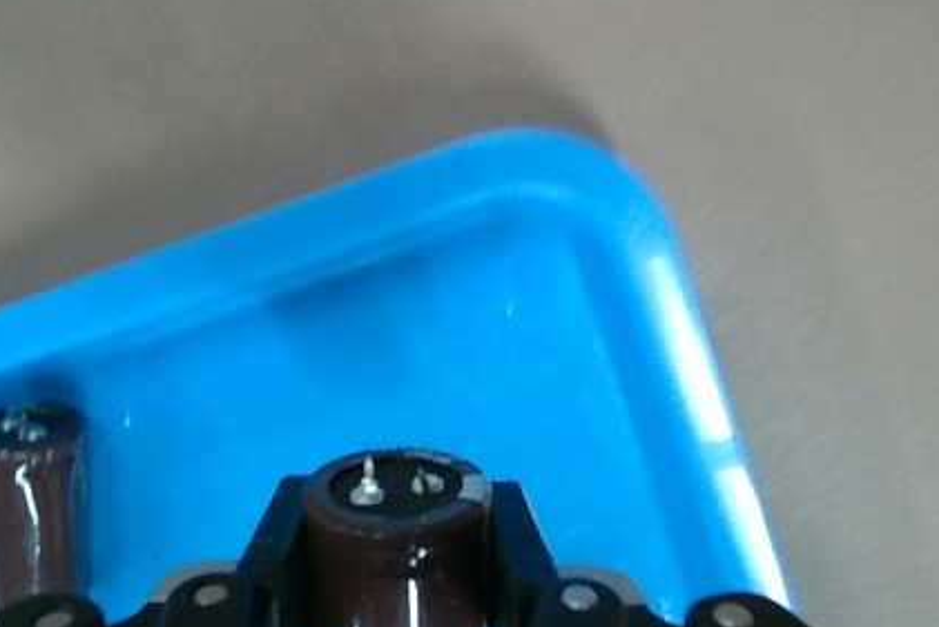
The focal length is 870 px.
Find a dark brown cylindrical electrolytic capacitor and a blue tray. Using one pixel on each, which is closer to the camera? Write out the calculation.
Dark brown cylindrical electrolytic capacitor: pixel (393, 516), depth ≈ 13.0 cm
Blue tray: pixel (482, 300), depth ≈ 22.8 cm
Depths: 13.0 < 22.8
Answer: dark brown cylindrical electrolytic capacitor
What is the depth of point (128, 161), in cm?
22.7
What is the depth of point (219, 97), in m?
0.222
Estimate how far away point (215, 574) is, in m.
0.124
